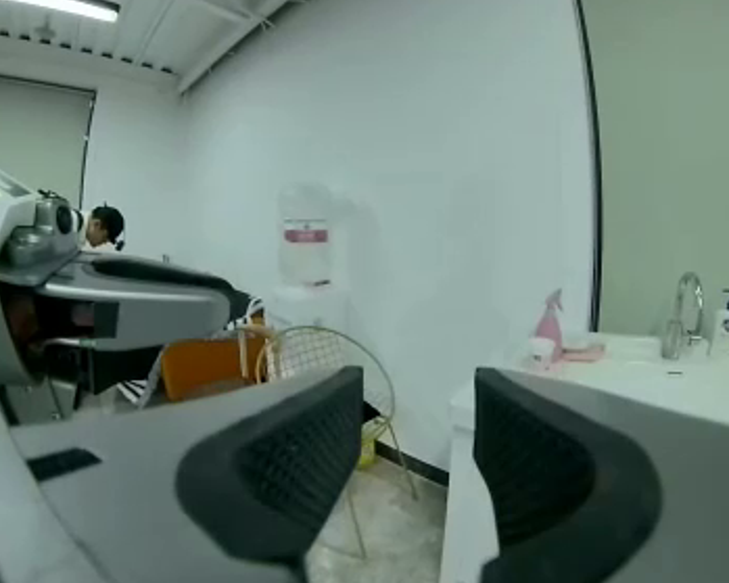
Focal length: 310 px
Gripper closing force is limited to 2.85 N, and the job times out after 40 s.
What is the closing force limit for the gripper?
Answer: 2.85 N
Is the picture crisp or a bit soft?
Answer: The picture is a bit soft, with little fine detail visible in the background.
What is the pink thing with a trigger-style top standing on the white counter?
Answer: It is a pink spray bottle.
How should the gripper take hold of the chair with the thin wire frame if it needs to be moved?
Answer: Close the jaws gently around a sturdy part of its metal frame and move it slowly so it doesn't tip.
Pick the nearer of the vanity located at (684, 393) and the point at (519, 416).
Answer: Looks like the point at (519, 416).
